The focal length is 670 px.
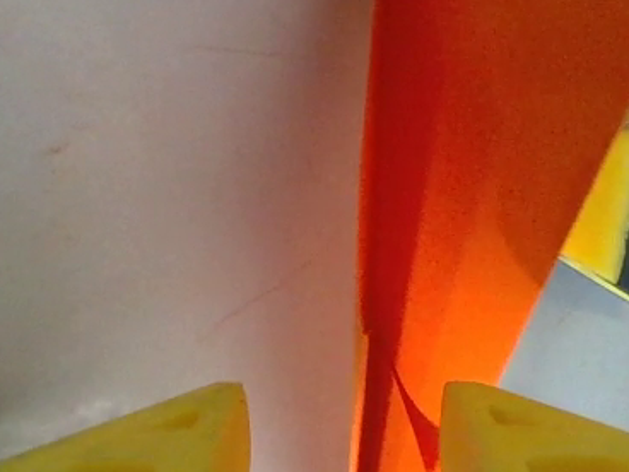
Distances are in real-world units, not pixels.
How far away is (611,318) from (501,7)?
0.769 ft

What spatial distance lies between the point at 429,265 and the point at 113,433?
0.252ft

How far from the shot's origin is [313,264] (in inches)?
5.47

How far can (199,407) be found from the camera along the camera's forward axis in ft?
0.28

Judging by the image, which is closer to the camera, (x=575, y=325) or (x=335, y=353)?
(x=335, y=353)

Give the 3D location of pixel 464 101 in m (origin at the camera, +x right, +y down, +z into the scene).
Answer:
(0.027, -0.025, 0.121)

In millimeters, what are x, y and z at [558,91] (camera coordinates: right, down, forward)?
(41, -24, 109)

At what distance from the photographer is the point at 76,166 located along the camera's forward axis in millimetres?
95

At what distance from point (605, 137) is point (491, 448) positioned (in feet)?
0.20

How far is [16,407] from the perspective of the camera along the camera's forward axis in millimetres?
97

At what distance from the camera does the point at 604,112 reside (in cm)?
10.7

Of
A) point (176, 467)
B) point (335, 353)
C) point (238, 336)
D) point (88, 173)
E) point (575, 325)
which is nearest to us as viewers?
point (176, 467)

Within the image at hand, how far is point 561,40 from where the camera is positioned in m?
0.10

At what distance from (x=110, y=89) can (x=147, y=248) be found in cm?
2.6

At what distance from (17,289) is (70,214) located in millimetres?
12

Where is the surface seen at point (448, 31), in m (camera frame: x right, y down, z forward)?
(0.024, -0.037, 0.119)

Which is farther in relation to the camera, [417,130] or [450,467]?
[417,130]

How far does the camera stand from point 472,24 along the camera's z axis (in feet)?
0.38

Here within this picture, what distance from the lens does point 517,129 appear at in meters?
0.12

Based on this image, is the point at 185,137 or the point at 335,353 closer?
the point at 185,137

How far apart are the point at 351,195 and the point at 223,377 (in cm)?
4.5

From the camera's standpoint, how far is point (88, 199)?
98 millimetres

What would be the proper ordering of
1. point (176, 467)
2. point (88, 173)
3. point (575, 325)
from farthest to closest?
point (575, 325) → point (88, 173) → point (176, 467)
